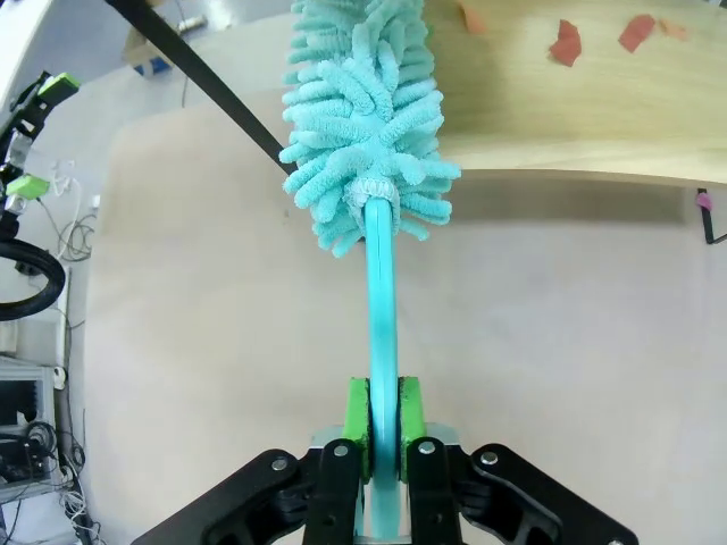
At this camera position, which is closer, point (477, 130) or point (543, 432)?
point (477, 130)

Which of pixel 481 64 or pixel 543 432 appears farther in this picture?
pixel 543 432

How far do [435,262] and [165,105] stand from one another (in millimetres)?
1805

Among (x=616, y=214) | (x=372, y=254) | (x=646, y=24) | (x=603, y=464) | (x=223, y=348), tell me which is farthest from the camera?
(x=223, y=348)

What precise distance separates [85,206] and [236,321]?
5.799ft

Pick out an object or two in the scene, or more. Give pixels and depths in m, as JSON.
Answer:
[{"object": "red scraps", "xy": [565, 47], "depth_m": 0.239}, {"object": "shelf", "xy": [544, 124], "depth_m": 0.235}, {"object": "duster", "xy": [364, 112], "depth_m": 0.135}]

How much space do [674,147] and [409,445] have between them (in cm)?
26.5

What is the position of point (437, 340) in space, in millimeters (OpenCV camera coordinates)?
(74, 56, 389)

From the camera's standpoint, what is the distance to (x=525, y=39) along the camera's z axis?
0.25 m

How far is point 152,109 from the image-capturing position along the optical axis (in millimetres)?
1673

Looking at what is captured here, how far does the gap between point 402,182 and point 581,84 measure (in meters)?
0.19

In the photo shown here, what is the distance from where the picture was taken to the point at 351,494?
0.288 ft

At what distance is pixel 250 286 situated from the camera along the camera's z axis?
0.44 metres

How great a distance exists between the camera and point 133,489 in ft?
1.45

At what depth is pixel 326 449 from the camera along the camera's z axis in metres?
0.10

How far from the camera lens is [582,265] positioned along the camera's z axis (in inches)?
14.43

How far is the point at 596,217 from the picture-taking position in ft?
1.21

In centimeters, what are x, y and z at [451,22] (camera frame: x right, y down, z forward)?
(6.8, -19.6, 26.0)
